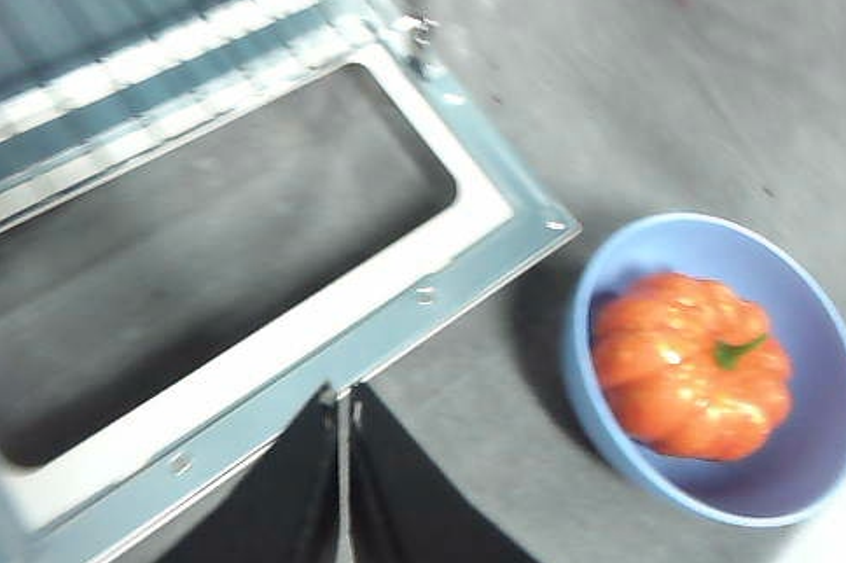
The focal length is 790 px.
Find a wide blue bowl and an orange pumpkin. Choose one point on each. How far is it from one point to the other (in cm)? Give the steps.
Wide blue bowl: at (776, 486), depth ≈ 34.7 cm
Orange pumpkin: at (687, 355), depth ≈ 34.9 cm
Gap in the image plane ≈ 6.8 cm
Depth gap = 34.9 − 34.7 = 0.2 cm
Distance = √(gap in the image plane² + depth gap²) = √(6.8² + 0.2²) = 6.8 cm
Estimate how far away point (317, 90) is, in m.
0.423
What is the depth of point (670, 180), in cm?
45.0
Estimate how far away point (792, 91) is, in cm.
49.8
